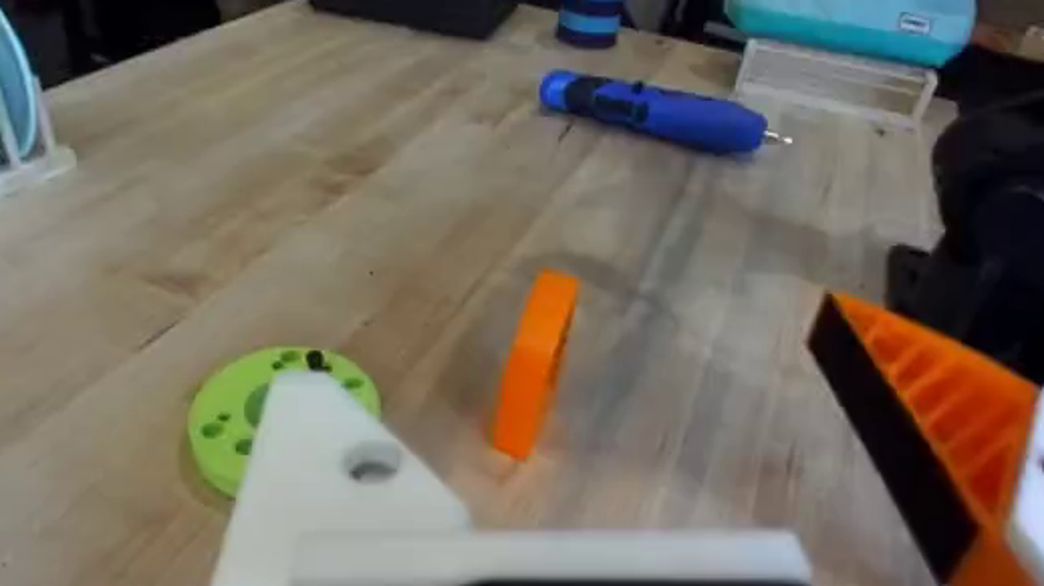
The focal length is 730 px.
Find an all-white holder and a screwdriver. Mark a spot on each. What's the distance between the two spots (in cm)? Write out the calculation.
All-white holder: pixel (873, 89), depth: about 75.2 cm
Screwdriver: pixel (712, 125), depth: about 64.1 cm
Gap in the image plane: about 21.0 cm
Depth gap = 75.2 - 64.1 = 11.1 cm
Distance = sqrt(gap in the image plane^2 + depth gap^2) = sqrt(21.0^2 + 11.1^2) = 23.8 cm
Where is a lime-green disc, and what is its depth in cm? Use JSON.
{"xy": [228, 403], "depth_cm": 35.1}
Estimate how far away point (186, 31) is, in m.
2.351
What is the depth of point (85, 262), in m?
0.461
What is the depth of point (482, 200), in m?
0.564
